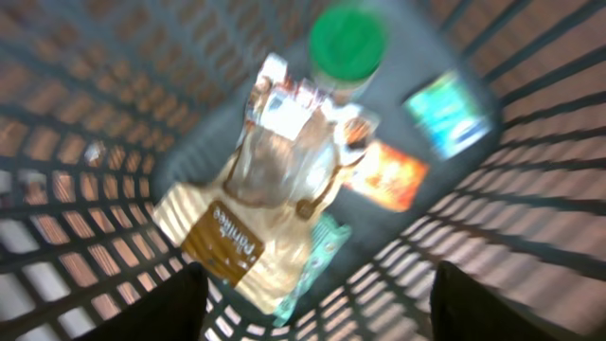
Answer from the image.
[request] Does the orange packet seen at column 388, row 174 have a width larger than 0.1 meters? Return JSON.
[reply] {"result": false}
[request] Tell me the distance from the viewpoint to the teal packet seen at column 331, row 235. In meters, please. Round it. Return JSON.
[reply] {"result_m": 0.31}
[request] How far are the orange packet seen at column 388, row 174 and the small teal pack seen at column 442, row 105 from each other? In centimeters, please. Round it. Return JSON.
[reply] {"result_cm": 9}
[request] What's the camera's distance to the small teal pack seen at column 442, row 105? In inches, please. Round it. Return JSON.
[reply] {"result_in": 12}
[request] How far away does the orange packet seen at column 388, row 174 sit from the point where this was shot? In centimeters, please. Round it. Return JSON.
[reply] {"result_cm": 31}
